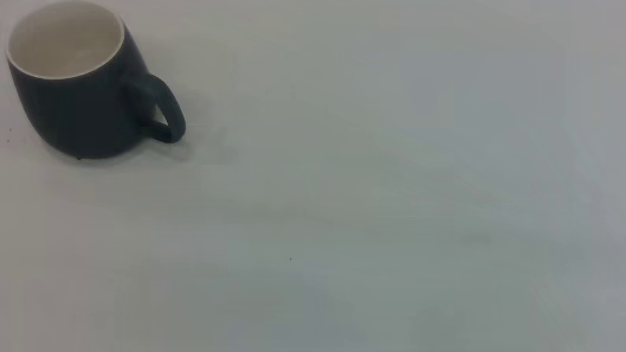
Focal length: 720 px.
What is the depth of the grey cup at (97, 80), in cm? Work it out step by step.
Real size ≈ 9.7 cm
Edge pixels: (31, 124), (140, 52)
Size in the image = √((140 - 31)² + (124 - 52)²) = 131 px
Distance from the camera = focal length × real size / size in the image = 720 × 9.7 / 131 = 53.3 cm
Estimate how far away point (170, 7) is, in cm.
64.9
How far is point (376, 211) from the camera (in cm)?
55.2
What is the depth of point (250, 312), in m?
0.507
